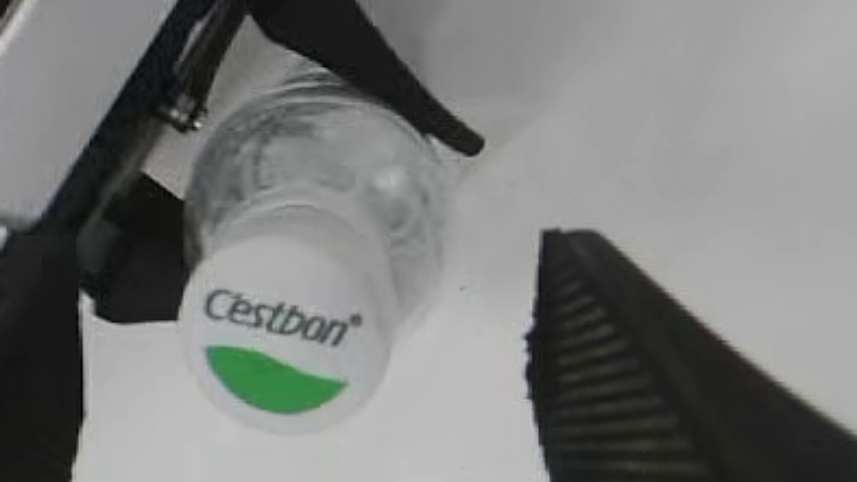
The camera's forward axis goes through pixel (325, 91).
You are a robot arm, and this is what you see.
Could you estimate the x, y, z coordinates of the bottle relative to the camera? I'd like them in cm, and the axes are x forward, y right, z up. 17.2, -0.1, -1.7
